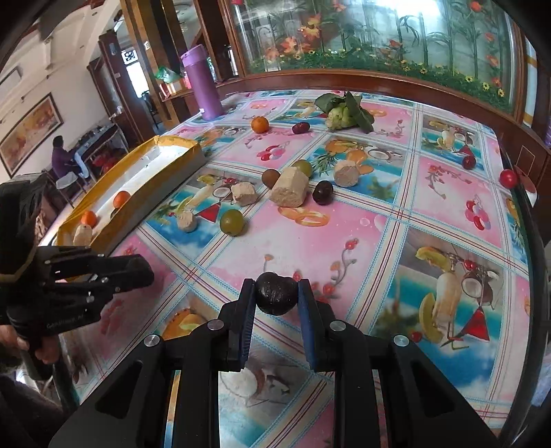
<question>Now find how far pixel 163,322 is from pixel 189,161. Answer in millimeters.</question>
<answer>227mm.</answer>
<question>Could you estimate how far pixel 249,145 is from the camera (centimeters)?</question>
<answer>33.0cm.</answer>
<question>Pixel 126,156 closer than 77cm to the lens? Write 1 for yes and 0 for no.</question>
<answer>1</answer>
